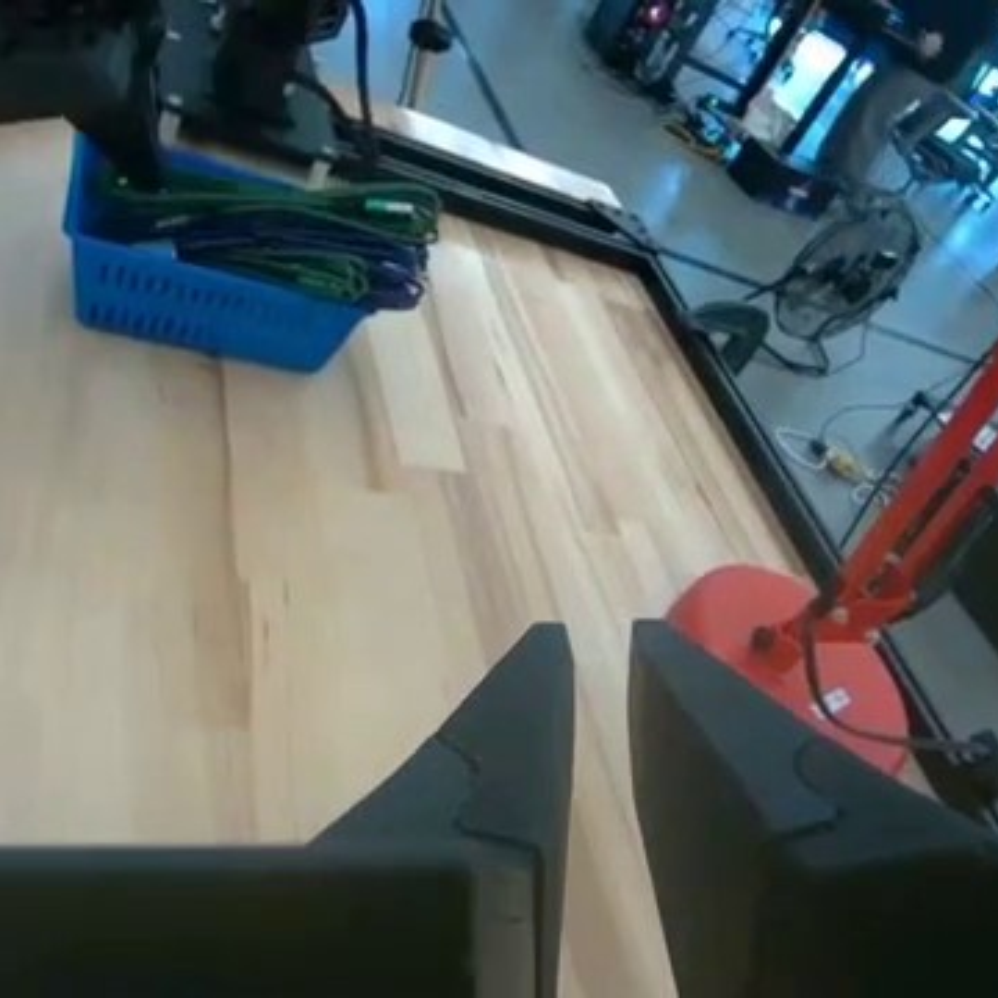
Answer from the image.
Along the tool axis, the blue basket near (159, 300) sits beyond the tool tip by 0.345 m.
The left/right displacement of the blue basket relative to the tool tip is 0.187 m left.
